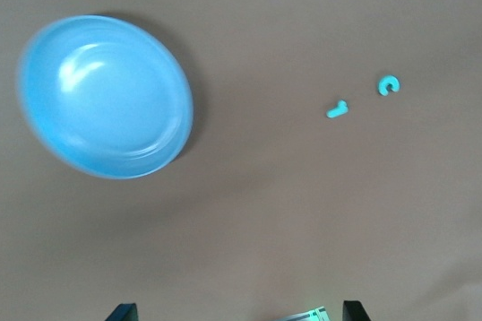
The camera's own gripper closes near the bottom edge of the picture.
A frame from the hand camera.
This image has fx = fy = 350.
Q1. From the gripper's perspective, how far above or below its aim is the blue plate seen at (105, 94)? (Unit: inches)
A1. up by 5.6

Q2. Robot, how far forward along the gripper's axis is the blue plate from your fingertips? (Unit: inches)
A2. 10.9

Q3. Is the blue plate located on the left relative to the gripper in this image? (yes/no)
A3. yes

